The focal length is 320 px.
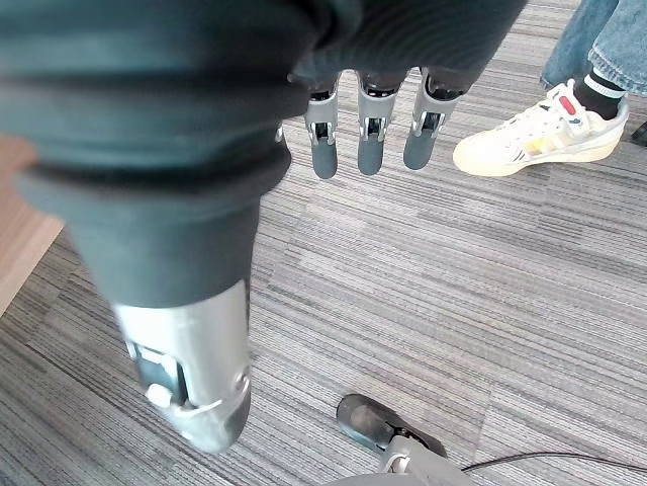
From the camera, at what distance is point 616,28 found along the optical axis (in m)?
0.345

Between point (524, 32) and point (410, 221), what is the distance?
0.500 m

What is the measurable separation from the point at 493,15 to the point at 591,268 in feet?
2.002

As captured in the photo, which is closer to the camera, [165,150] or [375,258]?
[165,150]

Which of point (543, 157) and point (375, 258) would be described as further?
point (375, 258)

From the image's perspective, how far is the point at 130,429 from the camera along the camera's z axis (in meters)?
0.586

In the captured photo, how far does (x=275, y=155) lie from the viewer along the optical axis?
0.064 meters

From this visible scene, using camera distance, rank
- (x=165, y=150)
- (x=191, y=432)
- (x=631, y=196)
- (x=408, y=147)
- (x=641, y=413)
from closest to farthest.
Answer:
1. (x=165, y=150)
2. (x=191, y=432)
3. (x=408, y=147)
4. (x=641, y=413)
5. (x=631, y=196)

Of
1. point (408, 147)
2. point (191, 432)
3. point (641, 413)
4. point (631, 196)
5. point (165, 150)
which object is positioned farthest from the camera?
point (631, 196)

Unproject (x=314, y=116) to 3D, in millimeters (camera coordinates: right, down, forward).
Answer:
(3, -67, 153)

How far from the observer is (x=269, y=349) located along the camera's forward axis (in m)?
0.584

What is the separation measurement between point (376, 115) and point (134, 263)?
0.134m

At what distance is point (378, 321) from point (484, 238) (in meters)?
0.237

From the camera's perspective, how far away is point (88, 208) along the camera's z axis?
51 millimetres

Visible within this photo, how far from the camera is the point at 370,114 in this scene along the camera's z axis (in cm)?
15.3

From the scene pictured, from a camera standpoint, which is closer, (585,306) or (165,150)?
(165,150)

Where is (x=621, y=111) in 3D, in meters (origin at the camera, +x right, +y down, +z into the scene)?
(0.417, -0.195, 0.419)

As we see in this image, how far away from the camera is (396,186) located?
0.630 metres

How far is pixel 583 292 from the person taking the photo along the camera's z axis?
1.661ft

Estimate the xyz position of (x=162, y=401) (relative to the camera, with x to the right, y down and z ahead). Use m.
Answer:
(-0.035, 0.034, 0.076)

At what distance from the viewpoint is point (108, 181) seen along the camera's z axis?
0.050 meters

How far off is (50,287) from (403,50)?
898 mm

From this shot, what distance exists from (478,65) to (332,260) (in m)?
0.526
